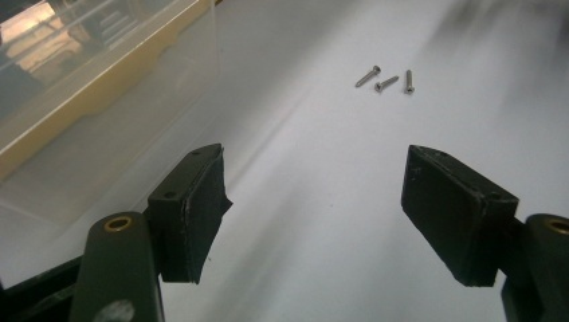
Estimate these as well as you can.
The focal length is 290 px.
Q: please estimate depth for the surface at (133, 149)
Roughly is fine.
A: ~177mm
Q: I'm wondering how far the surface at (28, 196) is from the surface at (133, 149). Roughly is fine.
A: ~58mm
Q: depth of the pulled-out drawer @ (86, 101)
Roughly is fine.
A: ~175mm
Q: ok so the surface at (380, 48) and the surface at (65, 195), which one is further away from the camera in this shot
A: The surface at (380, 48)
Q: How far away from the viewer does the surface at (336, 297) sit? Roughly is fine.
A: ~151mm
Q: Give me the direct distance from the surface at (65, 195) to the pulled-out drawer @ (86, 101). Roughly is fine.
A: ~57mm
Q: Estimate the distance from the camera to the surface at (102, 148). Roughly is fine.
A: ~175mm
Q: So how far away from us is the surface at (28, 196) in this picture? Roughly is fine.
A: ~158mm
